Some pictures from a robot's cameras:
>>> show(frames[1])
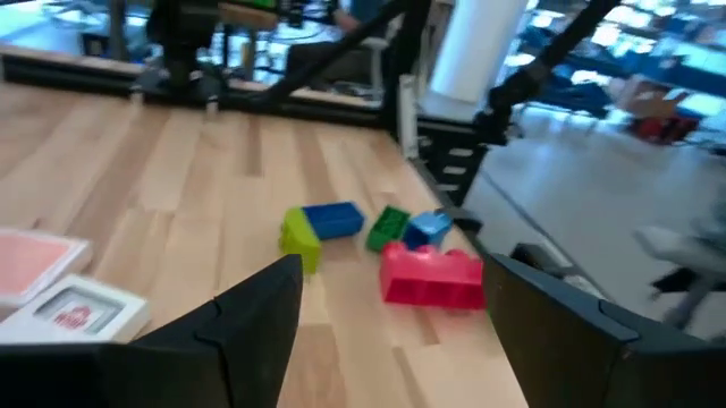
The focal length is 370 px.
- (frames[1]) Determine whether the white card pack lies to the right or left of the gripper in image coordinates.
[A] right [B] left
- B
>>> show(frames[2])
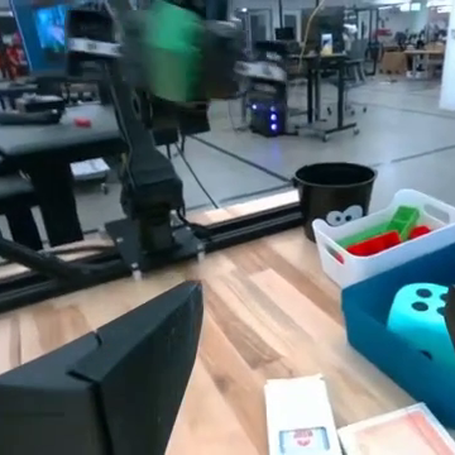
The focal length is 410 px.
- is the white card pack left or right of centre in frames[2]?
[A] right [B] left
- A
